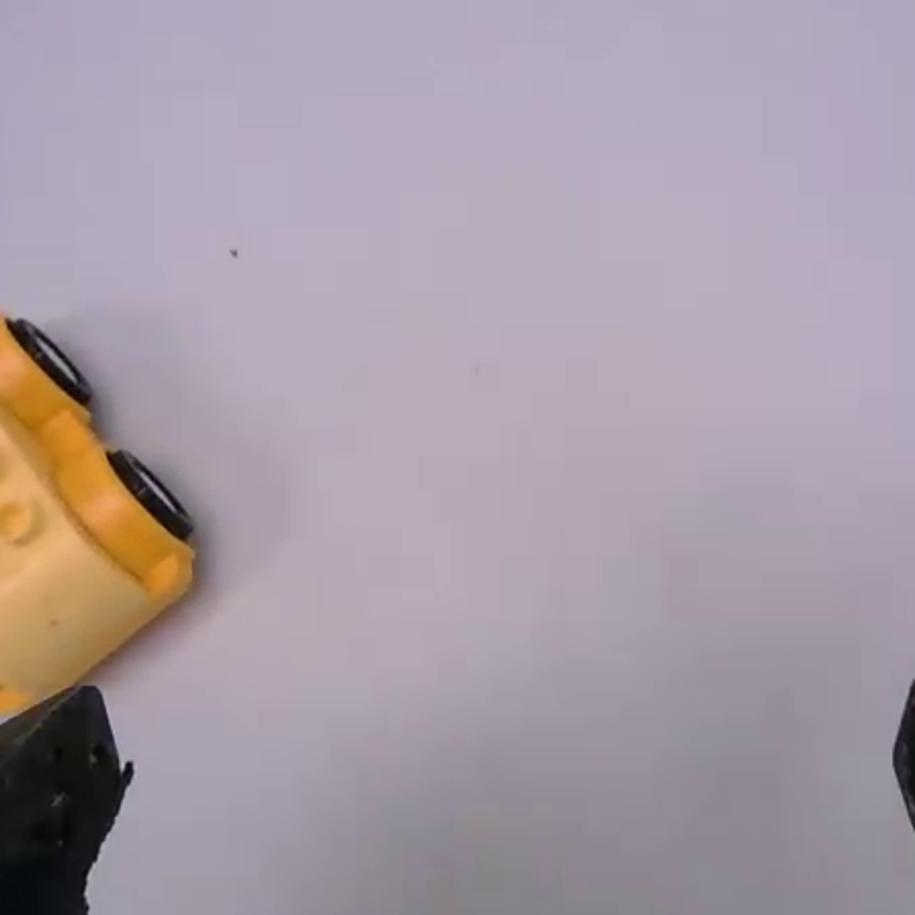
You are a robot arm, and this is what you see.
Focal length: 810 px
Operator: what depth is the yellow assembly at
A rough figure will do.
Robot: approximately 17 cm
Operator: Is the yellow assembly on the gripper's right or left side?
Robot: left
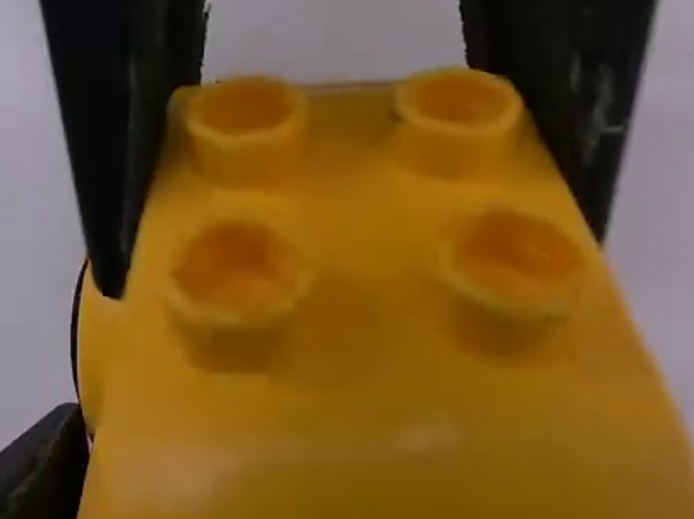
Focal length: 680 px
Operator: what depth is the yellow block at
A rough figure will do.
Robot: approximately 5 cm
